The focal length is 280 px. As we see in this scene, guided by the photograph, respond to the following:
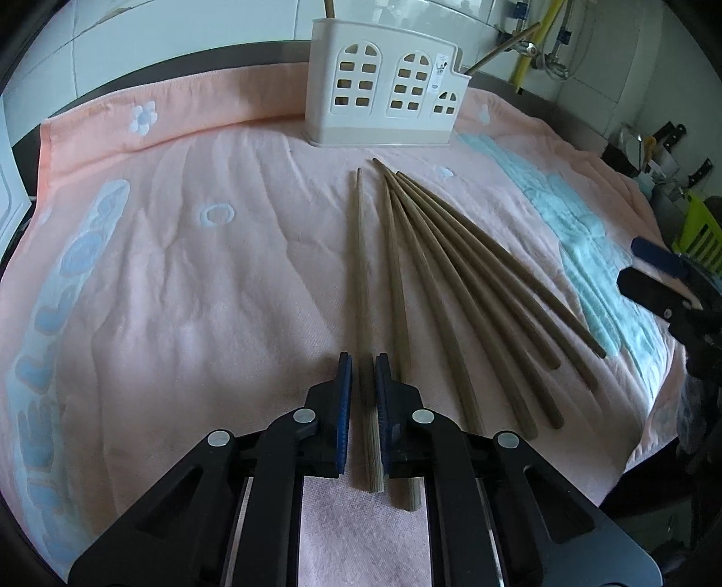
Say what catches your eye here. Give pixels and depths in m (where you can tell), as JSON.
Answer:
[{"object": "green rack", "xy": [700, 230]}, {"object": "pink towel", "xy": [203, 294], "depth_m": 0.136}, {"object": "white plastic utensil holder", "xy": [384, 90], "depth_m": 0.232}]

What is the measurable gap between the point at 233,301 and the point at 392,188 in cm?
15.6

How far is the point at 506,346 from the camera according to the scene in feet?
0.480

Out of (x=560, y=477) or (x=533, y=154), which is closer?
(x=560, y=477)

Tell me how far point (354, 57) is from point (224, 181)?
16.8 centimetres

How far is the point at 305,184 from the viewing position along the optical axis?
212mm

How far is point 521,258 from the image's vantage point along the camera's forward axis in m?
0.198

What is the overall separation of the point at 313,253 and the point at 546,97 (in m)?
0.724

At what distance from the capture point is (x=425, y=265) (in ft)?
0.557

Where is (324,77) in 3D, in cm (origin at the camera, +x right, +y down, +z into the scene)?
(-3.8, -20.5, 20.6)

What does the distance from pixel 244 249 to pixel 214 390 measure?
0.287 ft

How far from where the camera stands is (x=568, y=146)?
0.428m

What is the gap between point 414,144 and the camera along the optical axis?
0.982ft

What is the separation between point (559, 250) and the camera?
8.75 inches

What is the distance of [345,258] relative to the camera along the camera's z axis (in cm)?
16.7

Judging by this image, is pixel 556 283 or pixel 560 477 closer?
pixel 560 477

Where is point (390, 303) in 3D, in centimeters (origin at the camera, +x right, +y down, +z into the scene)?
(1.4, 0.6, 15.2)
